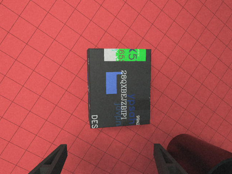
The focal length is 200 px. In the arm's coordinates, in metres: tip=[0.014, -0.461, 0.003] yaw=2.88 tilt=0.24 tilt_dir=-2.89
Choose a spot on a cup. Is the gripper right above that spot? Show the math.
Cup: pixel (207, 157)
Where the gripper would land: (102, 126)
Offset right in the image ≈ 0.096 m
Offset up in the image ≈ -0.027 m
Image right, in the arm's axes = (cos(yaw), sin(yaw)) = (cos(2.88), sin(2.88)) = (-0.966, 0.259)
Image up, in the arm's axes = (-sin(yaw), cos(yaw)) = (-0.259, -0.966)
Move = offset right × image right + offset up × image up = 0.096 × (-0.966, 0.259) + (-0.027) × (-0.259, -0.966) = (-0.086, 0.051) m
Goal = tip + move = (0.014, -0.461) + (-0.086, 0.051) = (-0.072, -0.410) m
Length of the move = √((-0.086)² + 0.051²) = 0.100 m
Lined up (within 0.02 m)? 0.100 ≥ 0.02, so no
